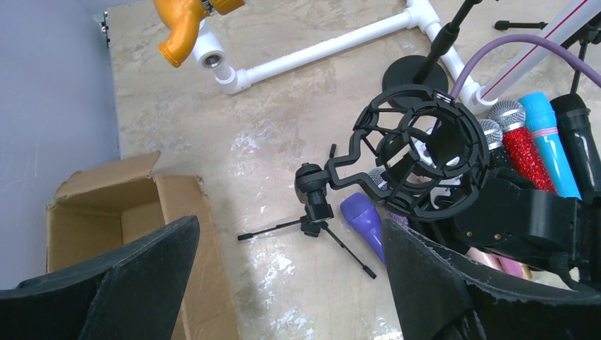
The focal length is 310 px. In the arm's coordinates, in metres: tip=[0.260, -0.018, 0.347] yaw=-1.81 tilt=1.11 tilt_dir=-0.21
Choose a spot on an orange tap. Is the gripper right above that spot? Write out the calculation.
Orange tap: pixel (182, 13)
Where the gripper would land: (311, 245)
Error right in the image ≈ -0.086 m
Error up in the image ≈ 0.158 m
Image right, in the arm's axes = (cos(yaw), sin(yaw)) = (cos(-1.81), sin(-1.81)) = (-0.237, -0.972)
Image up, in the arm's axes = (-sin(yaw), cos(yaw)) = (0.972, -0.237)
Move = error right × image right + error up × image up = -0.086 × (-0.237, -0.972) + 0.158 × (0.972, -0.237) = (0.174, 0.046) m
Target = tip + move = (0.260, -0.018) + (0.174, 0.046) = (0.434, 0.028) m
Distance to move = √(0.174² + 0.046²) = 0.180 m
Lined up (within 0.02 m)? 0.180 ≥ 0.02, so no
